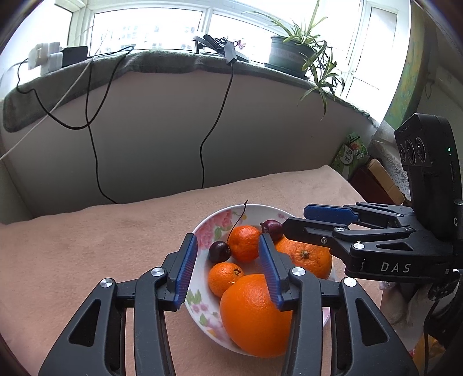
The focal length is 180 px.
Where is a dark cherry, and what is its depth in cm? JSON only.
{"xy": [219, 250], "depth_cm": 17.2}
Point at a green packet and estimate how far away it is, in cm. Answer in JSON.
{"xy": [352, 154], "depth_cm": 65.8}
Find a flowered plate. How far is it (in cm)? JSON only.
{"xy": [201, 303], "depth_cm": 13.6}
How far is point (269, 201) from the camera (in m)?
0.287
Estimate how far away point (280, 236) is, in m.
0.180
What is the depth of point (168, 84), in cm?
25.6
